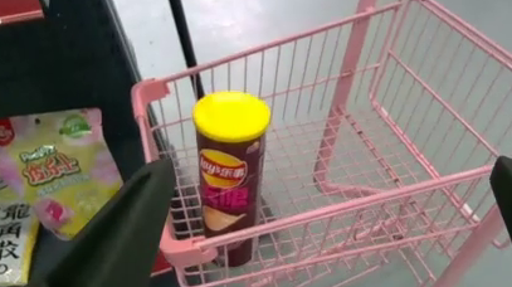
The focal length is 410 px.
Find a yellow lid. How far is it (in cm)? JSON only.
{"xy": [232, 113], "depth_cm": 36.5}
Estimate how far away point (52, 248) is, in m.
0.64
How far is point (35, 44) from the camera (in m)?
0.66
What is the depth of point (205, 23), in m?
2.07
